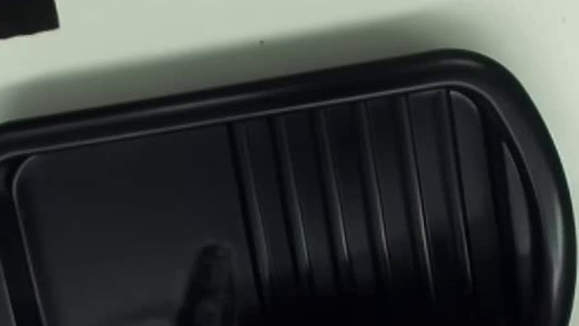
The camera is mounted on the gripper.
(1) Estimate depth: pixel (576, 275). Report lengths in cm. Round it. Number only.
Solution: 35
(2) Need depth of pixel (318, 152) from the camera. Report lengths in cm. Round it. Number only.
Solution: 35
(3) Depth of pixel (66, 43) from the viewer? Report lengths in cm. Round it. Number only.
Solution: 35
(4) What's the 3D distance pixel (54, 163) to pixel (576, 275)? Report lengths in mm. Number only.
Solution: 236
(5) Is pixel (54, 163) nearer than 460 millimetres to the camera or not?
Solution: Yep
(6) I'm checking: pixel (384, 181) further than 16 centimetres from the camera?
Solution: Yep
